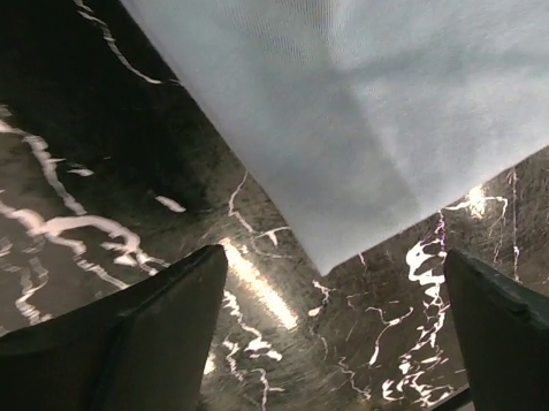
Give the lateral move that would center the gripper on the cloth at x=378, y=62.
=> 0.5in right
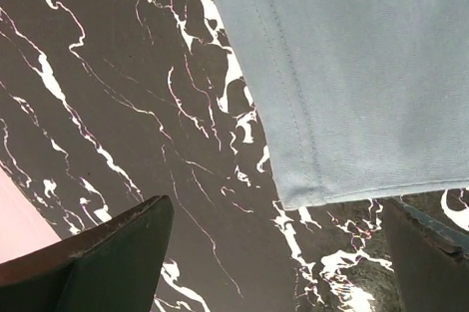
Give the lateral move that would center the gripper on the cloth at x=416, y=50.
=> 2.1in right
